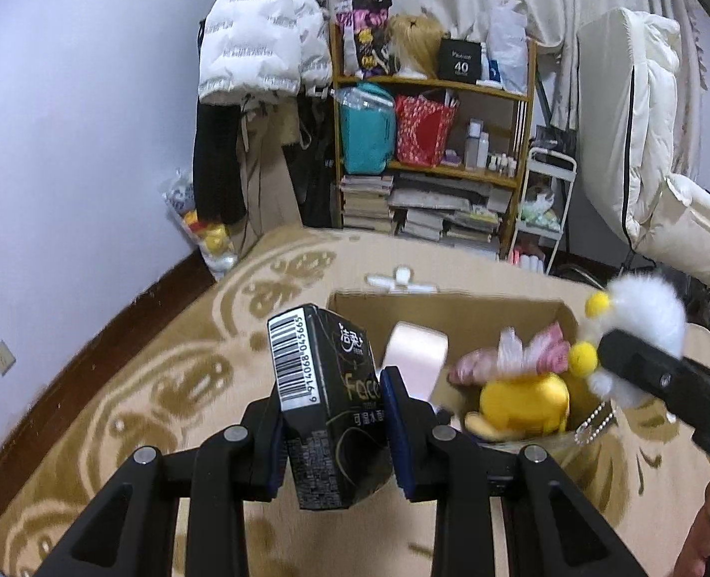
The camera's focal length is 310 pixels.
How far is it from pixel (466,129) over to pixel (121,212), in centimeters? about 133.7 centimeters
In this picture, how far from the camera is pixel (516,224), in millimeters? about 1014 millimeters
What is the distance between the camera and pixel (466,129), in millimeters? about 1061 millimeters
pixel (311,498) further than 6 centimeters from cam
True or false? true
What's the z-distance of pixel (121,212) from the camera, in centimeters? about 83.6 centimeters
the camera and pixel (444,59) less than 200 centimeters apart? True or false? true
